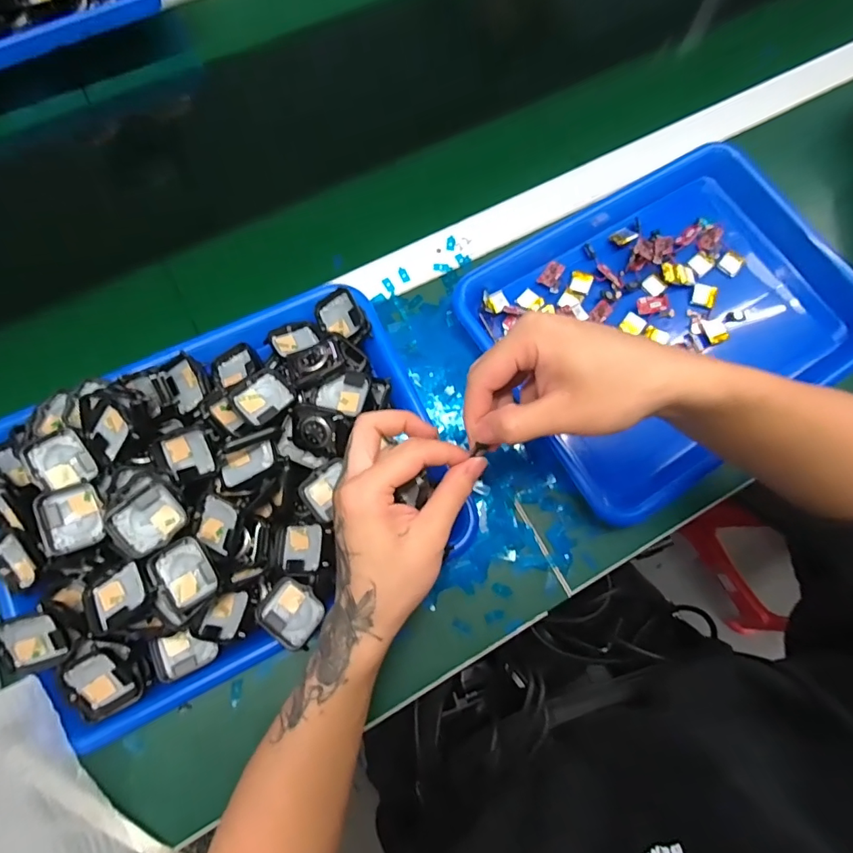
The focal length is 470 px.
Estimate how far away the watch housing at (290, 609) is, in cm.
33.3
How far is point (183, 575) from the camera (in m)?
0.311
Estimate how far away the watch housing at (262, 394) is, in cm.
35.8
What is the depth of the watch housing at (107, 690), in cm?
32.7
